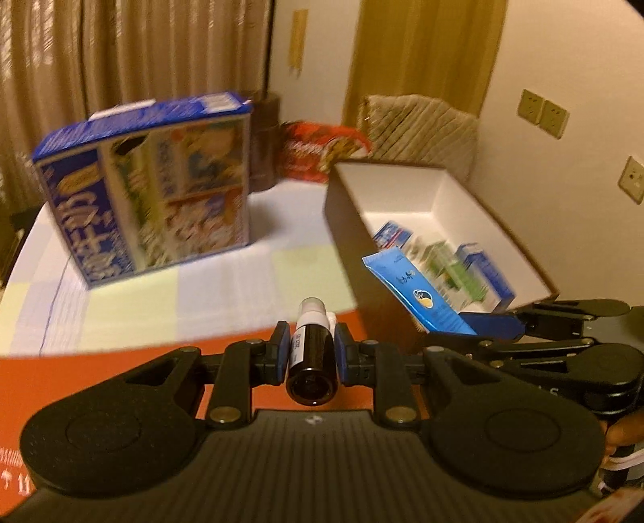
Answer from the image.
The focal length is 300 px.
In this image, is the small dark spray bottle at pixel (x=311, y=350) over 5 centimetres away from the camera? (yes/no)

yes

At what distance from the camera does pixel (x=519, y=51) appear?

approx. 58.0 centimetres

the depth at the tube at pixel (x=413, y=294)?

approx. 19.9 centimetres

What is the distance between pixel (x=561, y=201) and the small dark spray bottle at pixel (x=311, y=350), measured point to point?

approx. 87.1 centimetres

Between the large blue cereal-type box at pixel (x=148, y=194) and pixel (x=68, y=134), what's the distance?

approx. 13.9 centimetres

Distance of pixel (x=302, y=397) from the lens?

approx. 11.3 centimetres

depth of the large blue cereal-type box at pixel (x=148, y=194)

approx. 32.7 centimetres

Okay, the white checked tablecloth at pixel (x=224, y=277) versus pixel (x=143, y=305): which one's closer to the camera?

pixel (x=143, y=305)

